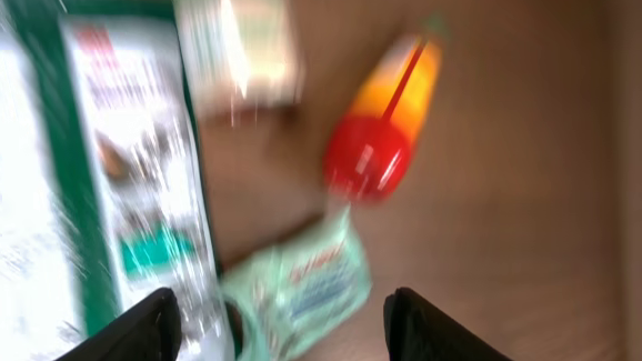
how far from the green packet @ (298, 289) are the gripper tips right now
14.0 cm away.
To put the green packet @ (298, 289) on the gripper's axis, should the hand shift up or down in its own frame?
Move down.
